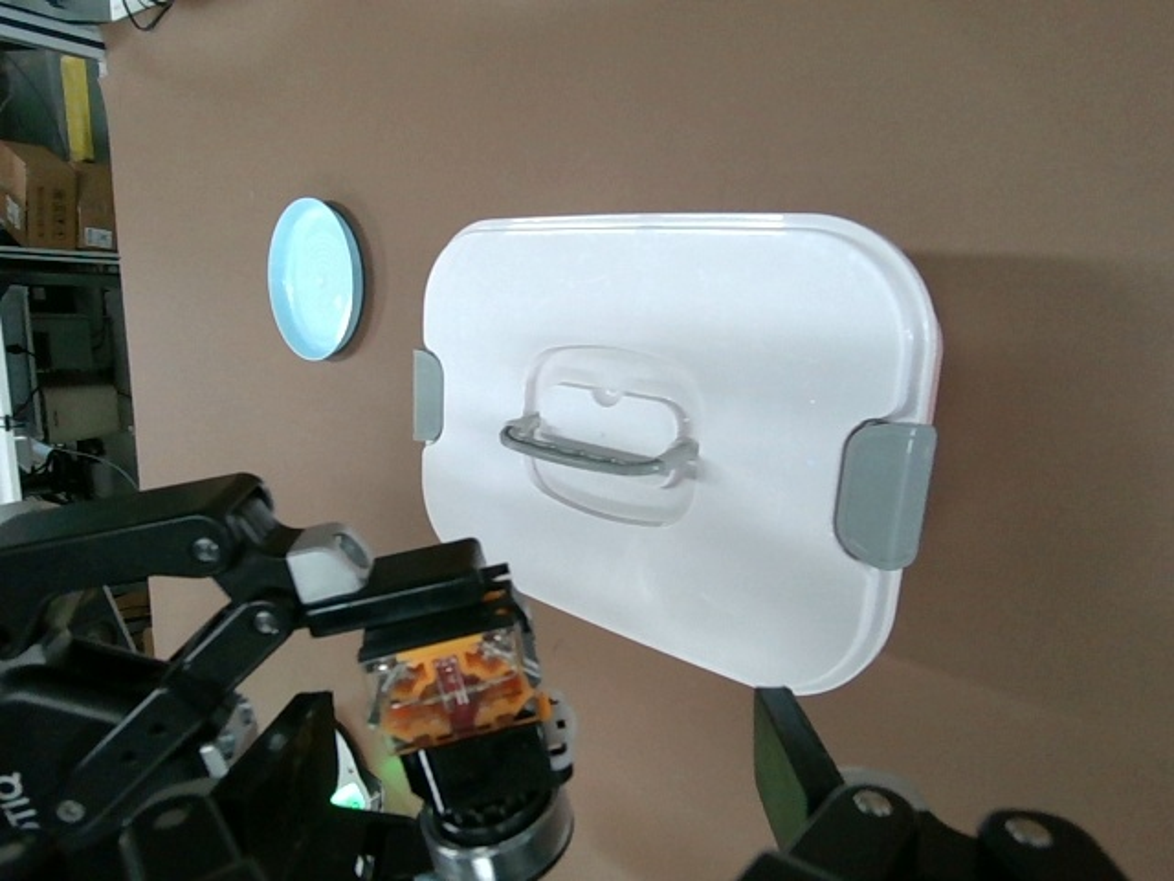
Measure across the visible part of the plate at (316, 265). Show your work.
Physical span ≈ 18.6 cm
Edges: (315, 199), (315, 360)
Apparent span = 360 − 199 = 161 px
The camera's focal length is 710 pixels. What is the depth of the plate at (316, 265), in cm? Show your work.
Distance from the camera = focal length × physical span / apparent span = 710 × 18.6 / 161 = 82.0 cm
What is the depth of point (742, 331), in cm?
34.3
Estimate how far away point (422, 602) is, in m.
0.155
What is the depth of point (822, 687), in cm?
34.6
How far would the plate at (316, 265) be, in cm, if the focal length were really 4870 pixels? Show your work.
Distance from the camera = focal length × physical span / apparent span = 4870 × 18.6 / 161 = 562.6 cm
